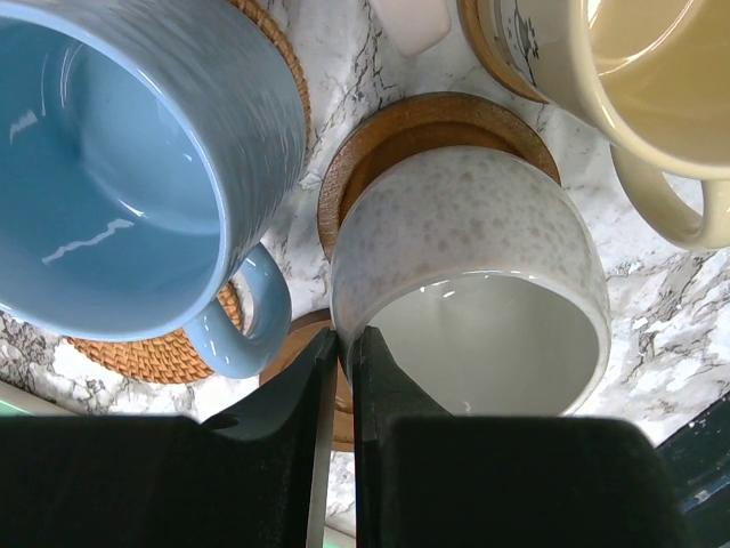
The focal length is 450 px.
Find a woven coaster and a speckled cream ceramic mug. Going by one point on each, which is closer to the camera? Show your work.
Woven coaster: at (168, 360), depth ~ 25.9 cm
Speckled cream ceramic mug: at (464, 256), depth ~ 11.5 cm
Comparison: 11.5 < 25.9
Closer to the camera: speckled cream ceramic mug
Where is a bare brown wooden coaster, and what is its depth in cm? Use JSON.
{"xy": [483, 42], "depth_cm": 16.7}
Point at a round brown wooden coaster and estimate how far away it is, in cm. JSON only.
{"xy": [416, 125], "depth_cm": 17.9}
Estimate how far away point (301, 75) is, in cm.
17.9
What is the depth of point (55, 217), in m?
0.156
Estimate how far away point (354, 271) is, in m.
0.133
